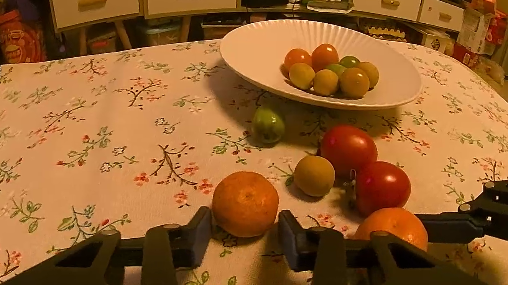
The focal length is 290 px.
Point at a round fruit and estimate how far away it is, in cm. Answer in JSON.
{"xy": [245, 201], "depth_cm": 14.2}
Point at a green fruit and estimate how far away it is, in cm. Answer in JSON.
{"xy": [267, 125], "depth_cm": 21.1}
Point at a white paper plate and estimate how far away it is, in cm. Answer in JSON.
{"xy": [256, 49], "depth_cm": 30.1}
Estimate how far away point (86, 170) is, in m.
0.188
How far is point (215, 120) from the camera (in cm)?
23.6
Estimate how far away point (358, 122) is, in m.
0.243
